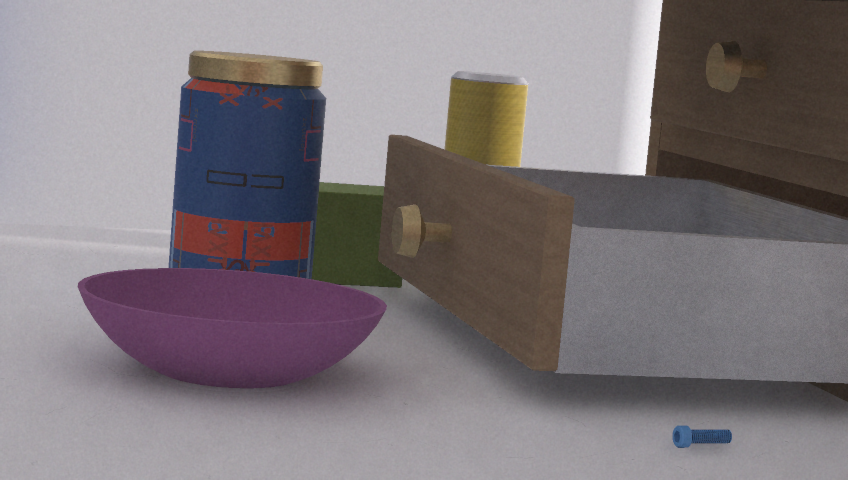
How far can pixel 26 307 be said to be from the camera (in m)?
0.903

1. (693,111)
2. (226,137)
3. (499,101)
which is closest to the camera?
(226,137)

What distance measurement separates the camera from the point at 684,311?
77.8 centimetres

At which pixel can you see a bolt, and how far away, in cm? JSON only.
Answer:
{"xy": [699, 436], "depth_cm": 72.3}

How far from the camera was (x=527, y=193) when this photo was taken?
780 millimetres

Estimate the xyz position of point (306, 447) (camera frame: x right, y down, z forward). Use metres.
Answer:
(-0.045, 0.080, 0.668)

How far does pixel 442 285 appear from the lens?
35.80 inches

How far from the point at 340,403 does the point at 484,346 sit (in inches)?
6.92

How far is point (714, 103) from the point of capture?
99.1cm

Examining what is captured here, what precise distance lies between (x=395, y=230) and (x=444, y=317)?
0.341ft

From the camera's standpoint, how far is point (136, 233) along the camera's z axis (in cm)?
121.6

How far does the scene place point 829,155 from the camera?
33.69 inches

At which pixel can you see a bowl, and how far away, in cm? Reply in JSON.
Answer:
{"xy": [225, 341], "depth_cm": 72.2}

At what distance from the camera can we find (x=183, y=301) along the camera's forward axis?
0.837 meters

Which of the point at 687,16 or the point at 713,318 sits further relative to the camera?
the point at 687,16

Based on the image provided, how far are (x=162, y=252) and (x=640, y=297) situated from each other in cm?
45.5

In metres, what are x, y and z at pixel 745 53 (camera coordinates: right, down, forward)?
(0.178, -0.103, 0.955)

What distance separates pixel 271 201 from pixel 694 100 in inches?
10.42

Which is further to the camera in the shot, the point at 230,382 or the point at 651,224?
the point at 651,224
